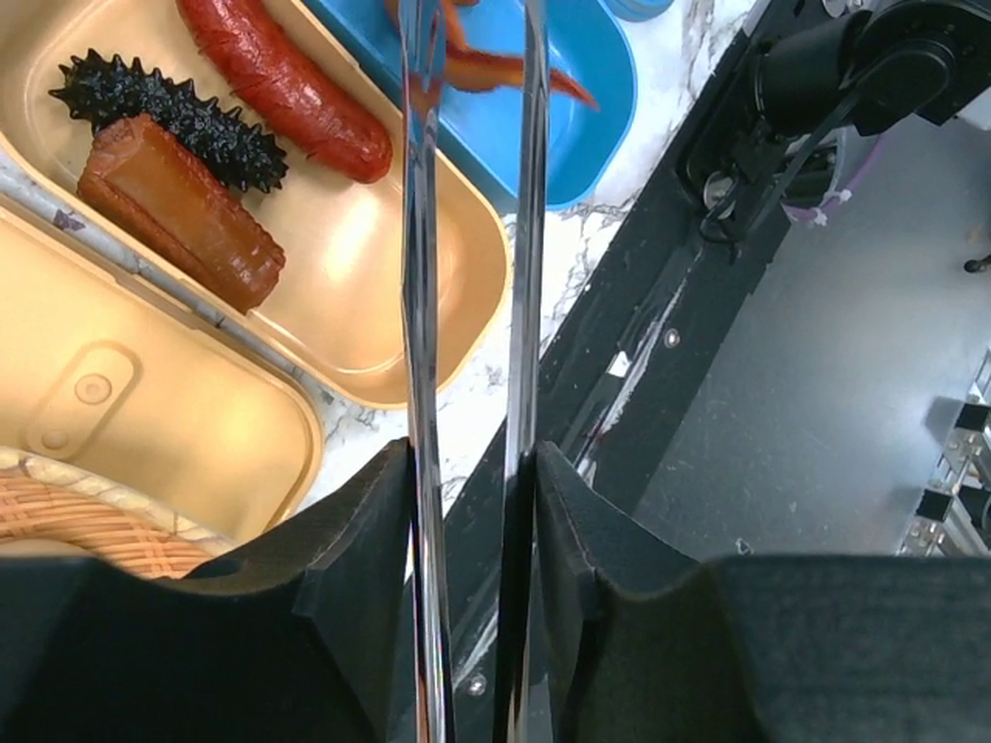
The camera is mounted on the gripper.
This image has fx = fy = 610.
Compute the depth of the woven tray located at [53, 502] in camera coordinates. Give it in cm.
20.2
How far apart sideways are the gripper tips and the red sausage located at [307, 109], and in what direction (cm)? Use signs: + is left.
6.6
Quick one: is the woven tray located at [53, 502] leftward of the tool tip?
yes
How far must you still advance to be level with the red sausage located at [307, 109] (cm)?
14.2
